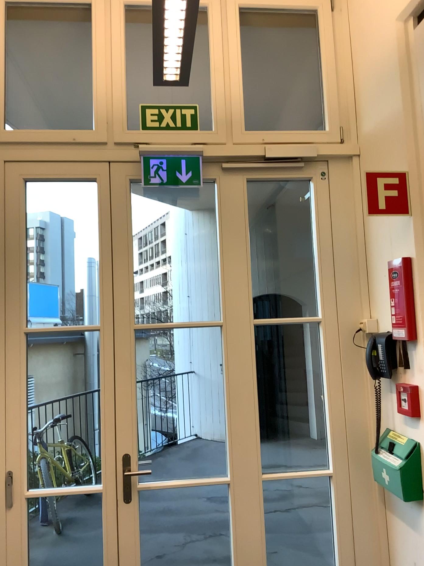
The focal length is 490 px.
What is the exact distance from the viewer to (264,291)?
4417mm

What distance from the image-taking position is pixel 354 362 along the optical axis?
2.55m

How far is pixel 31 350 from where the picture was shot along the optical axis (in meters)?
4.02

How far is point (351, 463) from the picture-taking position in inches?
98.8

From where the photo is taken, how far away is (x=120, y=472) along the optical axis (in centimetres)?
238

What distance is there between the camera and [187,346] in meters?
4.90

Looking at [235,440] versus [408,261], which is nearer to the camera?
[408,261]

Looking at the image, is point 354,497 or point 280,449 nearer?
point 354,497

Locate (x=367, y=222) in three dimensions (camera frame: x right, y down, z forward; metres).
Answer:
(0.81, -0.31, 2.53)

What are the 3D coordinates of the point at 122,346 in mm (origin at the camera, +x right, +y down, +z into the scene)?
(-448, 318, 2458)

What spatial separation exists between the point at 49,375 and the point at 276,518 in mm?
2290

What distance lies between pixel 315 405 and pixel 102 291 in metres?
2.50

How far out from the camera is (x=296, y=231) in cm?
425

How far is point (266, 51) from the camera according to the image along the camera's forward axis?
10.9ft

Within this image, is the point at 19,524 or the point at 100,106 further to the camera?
the point at 100,106

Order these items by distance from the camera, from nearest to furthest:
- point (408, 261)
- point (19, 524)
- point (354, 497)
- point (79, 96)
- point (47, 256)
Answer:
point (408, 261) → point (19, 524) → point (354, 497) → point (79, 96) → point (47, 256)

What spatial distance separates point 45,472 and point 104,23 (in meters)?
3.09

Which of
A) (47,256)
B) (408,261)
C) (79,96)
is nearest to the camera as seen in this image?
(408,261)

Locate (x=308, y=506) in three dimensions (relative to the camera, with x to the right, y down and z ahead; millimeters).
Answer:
(863, 2003, 4383)

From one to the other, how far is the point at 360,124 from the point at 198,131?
85cm

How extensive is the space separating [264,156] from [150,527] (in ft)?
10.7

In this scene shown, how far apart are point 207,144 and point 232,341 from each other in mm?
1028

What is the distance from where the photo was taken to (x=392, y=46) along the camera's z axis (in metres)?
2.23
